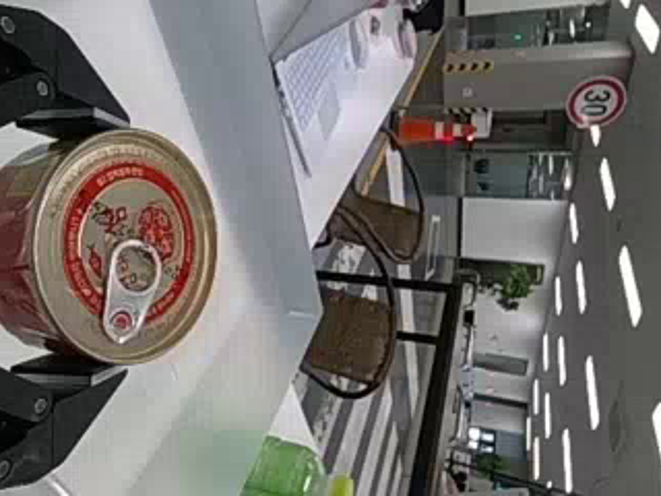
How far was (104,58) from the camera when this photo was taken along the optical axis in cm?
24.1

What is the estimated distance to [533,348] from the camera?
26.167 feet

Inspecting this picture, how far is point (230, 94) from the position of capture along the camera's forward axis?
1.034ft

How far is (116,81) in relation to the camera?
0.25 meters

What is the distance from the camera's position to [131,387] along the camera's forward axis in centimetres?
29.1

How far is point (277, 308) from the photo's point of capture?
45.3 centimetres

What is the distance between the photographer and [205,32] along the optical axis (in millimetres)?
289

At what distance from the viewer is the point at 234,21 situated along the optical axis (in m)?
0.28

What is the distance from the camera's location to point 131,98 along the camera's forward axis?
0.865 ft
